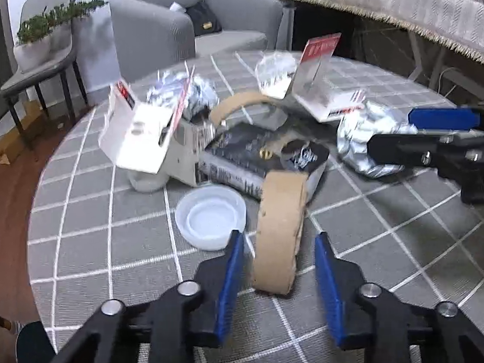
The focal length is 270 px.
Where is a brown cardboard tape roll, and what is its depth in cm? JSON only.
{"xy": [284, 194], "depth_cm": 11.9}
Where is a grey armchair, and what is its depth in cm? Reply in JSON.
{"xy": [154, 37], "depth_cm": 75.1}
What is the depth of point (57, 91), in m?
1.169
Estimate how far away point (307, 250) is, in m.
0.140
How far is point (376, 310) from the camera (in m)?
0.064
